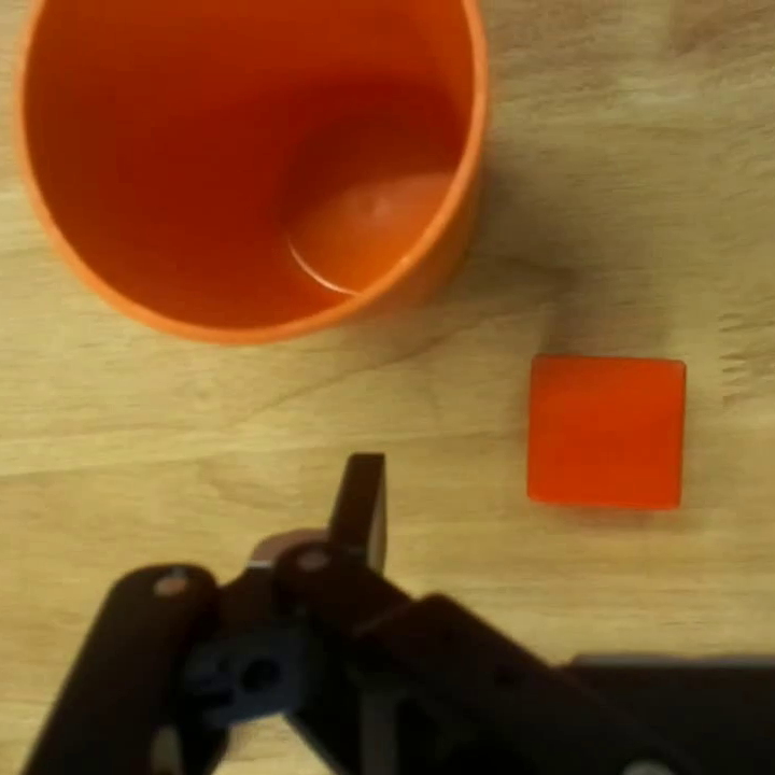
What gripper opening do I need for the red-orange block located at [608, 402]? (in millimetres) 33
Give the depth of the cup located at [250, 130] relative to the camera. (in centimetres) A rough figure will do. 19
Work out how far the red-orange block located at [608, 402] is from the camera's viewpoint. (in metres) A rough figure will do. 0.17
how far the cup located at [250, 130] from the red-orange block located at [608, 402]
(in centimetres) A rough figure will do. 10
